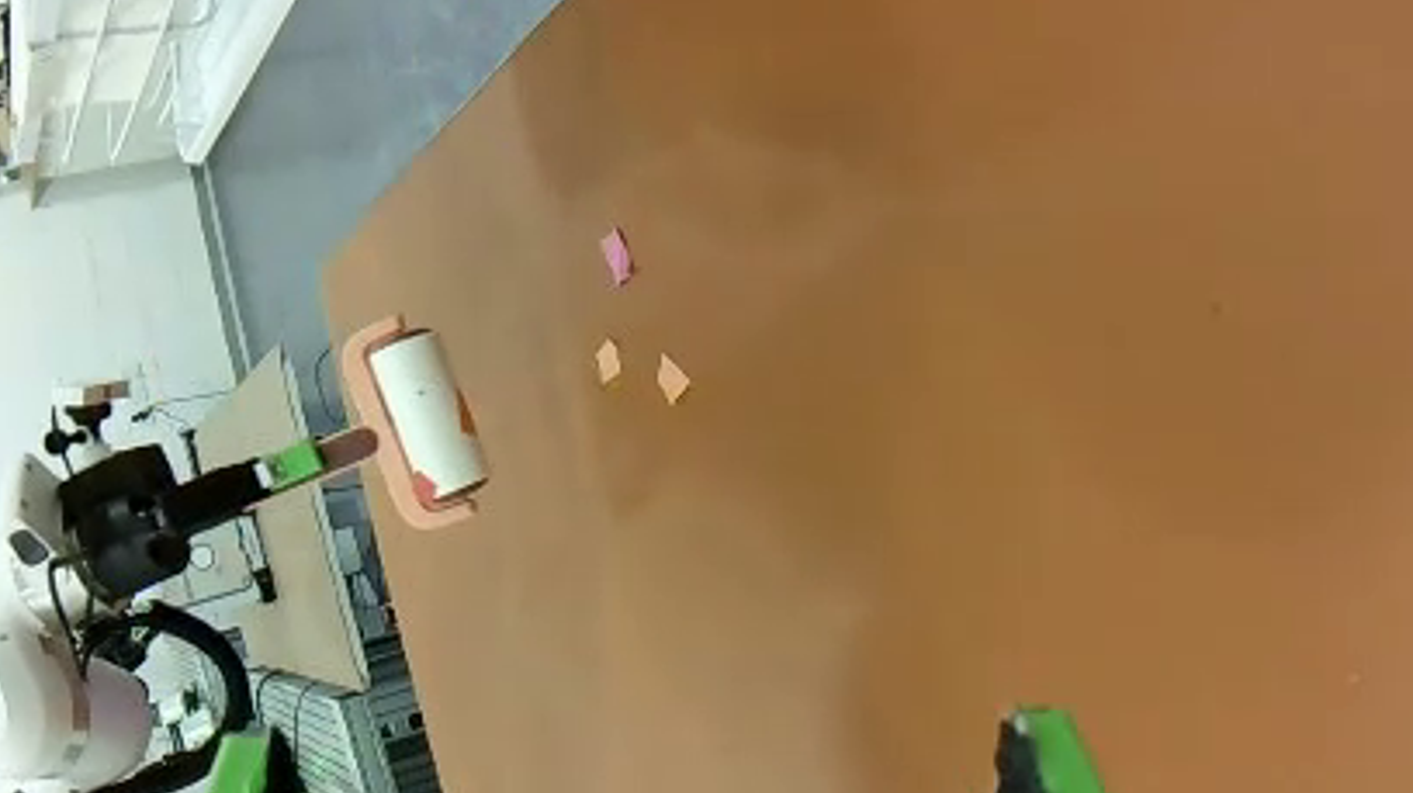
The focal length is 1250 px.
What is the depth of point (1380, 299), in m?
0.336
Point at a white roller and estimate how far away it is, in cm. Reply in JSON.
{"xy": [420, 389], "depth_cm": 77.9}
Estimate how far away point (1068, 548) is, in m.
0.473
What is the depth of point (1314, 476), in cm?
36.8
